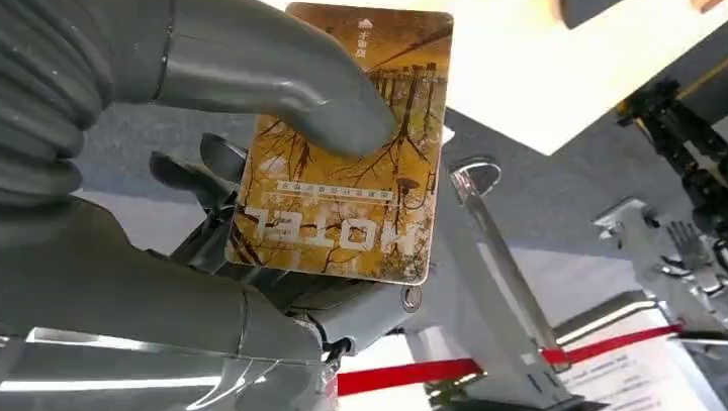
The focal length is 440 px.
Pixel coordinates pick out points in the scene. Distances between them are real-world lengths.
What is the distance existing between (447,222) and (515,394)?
507mm

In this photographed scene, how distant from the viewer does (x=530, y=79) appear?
333mm

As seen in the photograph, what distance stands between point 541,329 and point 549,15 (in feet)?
4.998

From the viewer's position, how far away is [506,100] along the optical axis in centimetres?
34.6

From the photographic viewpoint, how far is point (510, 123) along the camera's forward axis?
375 millimetres

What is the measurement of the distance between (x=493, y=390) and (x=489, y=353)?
9.3 centimetres

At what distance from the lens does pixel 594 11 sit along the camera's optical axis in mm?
275

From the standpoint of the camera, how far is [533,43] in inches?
11.89

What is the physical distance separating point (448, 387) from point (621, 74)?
3.305 ft

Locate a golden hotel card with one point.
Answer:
(346,212)

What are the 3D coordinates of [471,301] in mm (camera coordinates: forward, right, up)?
(1154, 287, -255)

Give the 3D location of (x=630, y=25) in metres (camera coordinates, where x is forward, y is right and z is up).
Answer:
(0.316, 0.201, 0.136)

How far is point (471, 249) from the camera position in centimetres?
129.4

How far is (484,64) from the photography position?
305mm

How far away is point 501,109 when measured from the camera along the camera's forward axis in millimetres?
355
